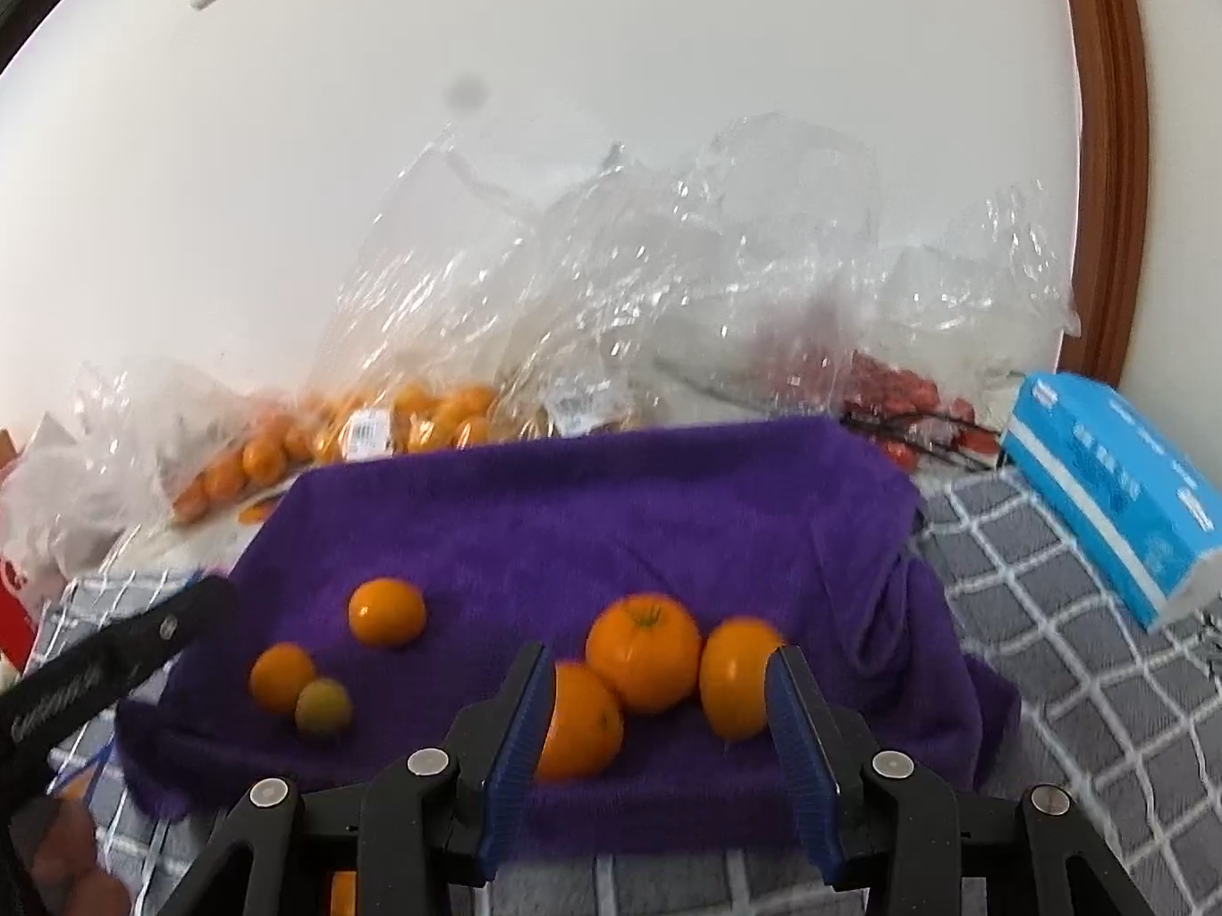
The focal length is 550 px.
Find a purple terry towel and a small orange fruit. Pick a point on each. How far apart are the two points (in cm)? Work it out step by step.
Purple terry towel: at (786, 525), depth ≈ 27.6 cm
Small orange fruit: at (642, 645), depth ≈ 18.2 cm
Gap in the image plane ≈ 8.1 cm
Depth gap = 27.6 − 18.2 = 9.4 cm
Distance = √(gap in the image plane² + depth gap²) = √(8.1² + 9.4²) = 12.4 cm
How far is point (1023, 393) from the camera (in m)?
0.265
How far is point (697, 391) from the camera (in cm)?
32.4
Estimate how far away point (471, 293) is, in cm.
34.4
